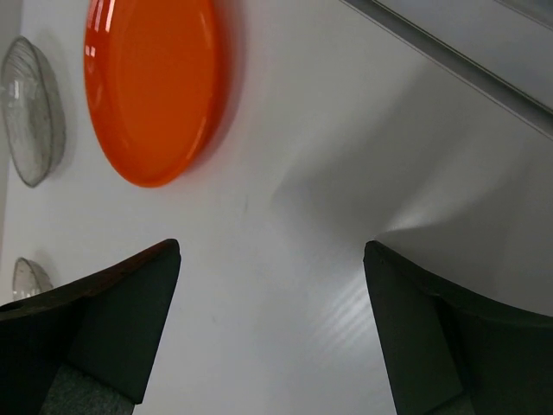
> Is the orange plate located at (152,87) to the gripper's left or to its right?
left
> How far is the orange plate located at (152,87) in front of your fingers, counting only the gripper's forward direction? (Unit: centimetres) Leave out the unit.
12.6
